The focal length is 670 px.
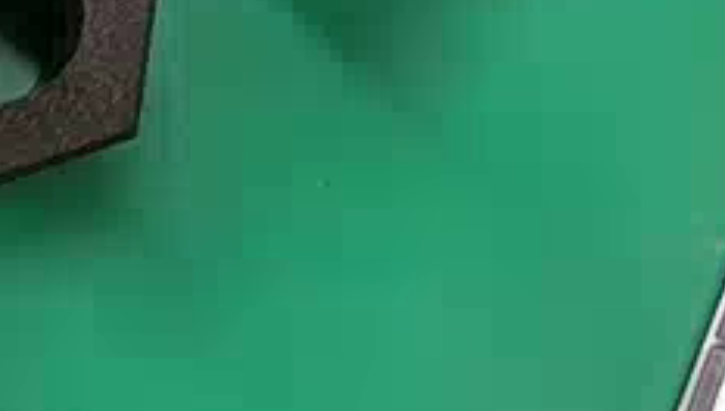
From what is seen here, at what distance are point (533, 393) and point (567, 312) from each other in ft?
0.157

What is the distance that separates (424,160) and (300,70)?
0.071m

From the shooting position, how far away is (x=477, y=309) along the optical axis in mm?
320

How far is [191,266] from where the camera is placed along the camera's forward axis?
240 millimetres

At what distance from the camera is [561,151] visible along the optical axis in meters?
0.353

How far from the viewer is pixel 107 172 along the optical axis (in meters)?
0.223

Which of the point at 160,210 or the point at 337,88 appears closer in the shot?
the point at 160,210

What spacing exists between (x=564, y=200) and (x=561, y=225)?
0.014 metres

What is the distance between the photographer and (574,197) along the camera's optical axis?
1.179 feet

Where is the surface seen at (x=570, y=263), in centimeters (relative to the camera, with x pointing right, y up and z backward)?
(11.3, -3.1, -35.9)

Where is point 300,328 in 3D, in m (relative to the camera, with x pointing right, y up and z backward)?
(-0.024, -0.048, -0.265)

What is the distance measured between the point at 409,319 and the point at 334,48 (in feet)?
0.394

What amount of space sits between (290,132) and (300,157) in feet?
0.034

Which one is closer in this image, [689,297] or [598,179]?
[598,179]

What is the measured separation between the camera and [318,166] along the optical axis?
0.882 feet

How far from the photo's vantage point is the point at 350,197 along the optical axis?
278 millimetres

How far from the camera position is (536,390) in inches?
13.56

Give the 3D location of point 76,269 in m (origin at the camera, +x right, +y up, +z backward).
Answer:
(-0.090, -0.020, -0.218)

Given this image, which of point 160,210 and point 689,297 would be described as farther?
point 689,297

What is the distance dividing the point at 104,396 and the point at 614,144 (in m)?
0.294

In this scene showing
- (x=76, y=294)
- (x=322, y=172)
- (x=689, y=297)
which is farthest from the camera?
(x=689, y=297)

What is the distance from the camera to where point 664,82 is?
0.409 meters

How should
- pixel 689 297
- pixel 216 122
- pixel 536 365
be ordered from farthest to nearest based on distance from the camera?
pixel 689 297 > pixel 536 365 > pixel 216 122
